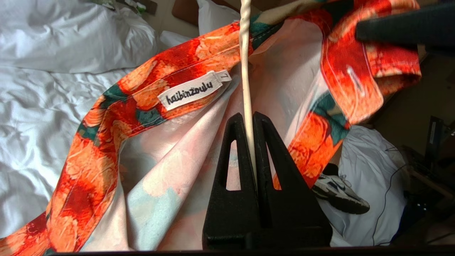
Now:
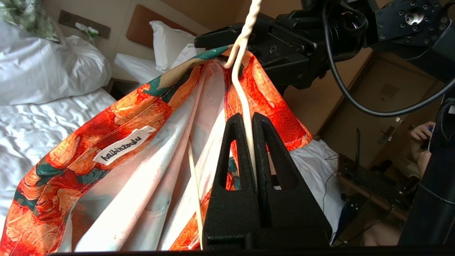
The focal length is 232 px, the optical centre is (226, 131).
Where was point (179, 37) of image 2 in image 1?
[224, 14]
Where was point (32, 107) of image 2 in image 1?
[89, 76]
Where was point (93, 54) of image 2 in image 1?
[144, 26]
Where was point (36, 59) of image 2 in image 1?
[93, 26]
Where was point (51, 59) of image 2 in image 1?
[107, 26]
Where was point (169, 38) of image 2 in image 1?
[214, 14]
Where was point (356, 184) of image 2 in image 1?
[434, 181]
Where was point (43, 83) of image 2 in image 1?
[99, 52]
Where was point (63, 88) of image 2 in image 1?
[117, 58]
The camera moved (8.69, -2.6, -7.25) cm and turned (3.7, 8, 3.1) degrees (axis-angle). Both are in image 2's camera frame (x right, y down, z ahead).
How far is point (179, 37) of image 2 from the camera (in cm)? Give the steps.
Same point in image 1: (224, 14)
Lens distortion: small
Corrected for the turn = (224, 14) rotated by (-3.7, -8, -3.1) degrees = (186, 32)
Disparity in x = 186 − 179 = 7 px, too small to triangulate
Depth by eye ≈ 228.9 cm
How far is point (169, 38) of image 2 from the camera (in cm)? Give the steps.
Same point in image 1: (214, 14)
Lens distortion: small
Corrected for the turn = (214, 14) rotated by (-3.7, -8, -3.1) degrees = (176, 32)
Disparity in x = 176 − 169 = 7 px, too small to triangulate
Depth by eye ≈ 218.3 cm
